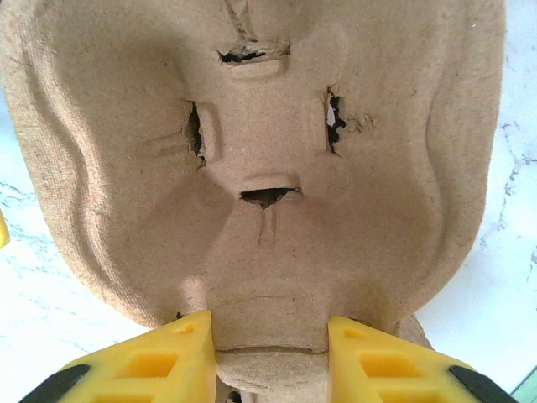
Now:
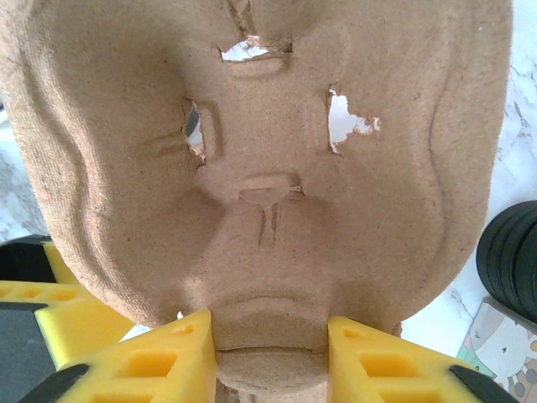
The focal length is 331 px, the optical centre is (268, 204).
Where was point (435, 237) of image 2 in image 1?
moved
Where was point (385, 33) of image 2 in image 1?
moved
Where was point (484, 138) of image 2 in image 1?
moved
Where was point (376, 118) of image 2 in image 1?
moved
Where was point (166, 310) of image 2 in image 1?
moved
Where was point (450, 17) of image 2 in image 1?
moved
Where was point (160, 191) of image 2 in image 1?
moved
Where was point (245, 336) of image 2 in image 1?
moved
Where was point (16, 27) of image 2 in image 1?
moved
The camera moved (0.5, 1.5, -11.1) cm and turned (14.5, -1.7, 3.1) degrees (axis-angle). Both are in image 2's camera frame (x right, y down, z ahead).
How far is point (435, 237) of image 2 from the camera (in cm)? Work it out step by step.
In image 1: it moved, so can't triangulate
Depth by eye ~ 7.8 cm
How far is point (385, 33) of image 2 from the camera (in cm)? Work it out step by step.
In image 1: it moved, so can't triangulate
Depth by eye ~ 7.8 cm
